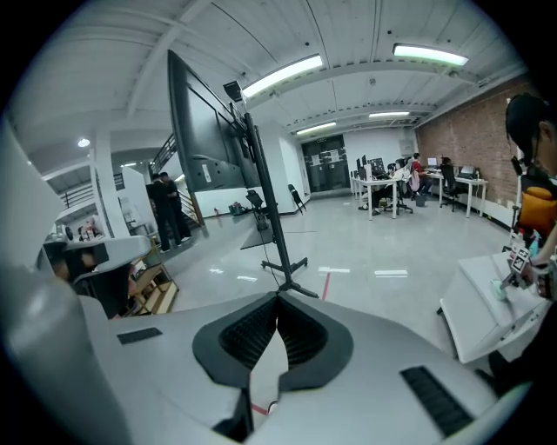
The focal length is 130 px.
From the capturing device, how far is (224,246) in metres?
2.656

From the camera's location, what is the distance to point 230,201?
15.854 feet

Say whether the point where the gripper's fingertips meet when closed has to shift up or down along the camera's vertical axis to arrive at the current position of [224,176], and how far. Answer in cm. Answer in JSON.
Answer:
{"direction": "up", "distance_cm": 25.3}

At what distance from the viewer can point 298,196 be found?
12.503 ft

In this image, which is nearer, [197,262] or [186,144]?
[186,144]

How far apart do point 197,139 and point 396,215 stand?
331.2 cm

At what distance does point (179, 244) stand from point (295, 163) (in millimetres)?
4317

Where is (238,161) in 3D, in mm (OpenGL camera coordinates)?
(-231, 386, -708)

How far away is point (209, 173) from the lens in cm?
39.7

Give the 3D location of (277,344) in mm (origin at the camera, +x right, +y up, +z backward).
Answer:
(-8, -809, -730)

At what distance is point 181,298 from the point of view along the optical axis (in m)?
1.307

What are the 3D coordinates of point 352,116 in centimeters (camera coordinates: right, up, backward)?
(216.8, 328.0, -290.2)

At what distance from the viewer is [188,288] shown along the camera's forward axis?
1500 mm

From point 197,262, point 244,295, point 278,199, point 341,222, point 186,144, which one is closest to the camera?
point 186,144

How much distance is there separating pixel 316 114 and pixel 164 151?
5.806 meters

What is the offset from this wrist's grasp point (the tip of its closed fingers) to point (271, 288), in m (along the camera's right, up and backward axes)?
(-0.069, -0.584, -1.197)

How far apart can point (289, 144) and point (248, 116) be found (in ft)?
12.981

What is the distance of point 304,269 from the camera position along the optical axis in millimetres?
1474

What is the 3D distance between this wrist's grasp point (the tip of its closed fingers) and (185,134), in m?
0.498

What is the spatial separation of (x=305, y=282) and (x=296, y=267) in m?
0.195

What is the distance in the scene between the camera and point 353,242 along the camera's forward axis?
1780 mm

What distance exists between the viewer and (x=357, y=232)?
2.030 m

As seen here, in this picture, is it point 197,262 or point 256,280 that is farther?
point 197,262

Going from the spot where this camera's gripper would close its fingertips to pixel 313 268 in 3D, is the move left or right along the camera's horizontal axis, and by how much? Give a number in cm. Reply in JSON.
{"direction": "right", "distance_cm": 41.6}

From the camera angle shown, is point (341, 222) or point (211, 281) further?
point (341, 222)

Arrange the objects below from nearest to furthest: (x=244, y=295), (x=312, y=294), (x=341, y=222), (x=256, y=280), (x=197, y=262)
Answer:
(x=312, y=294)
(x=244, y=295)
(x=256, y=280)
(x=197, y=262)
(x=341, y=222)

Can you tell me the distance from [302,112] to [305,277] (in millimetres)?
4055
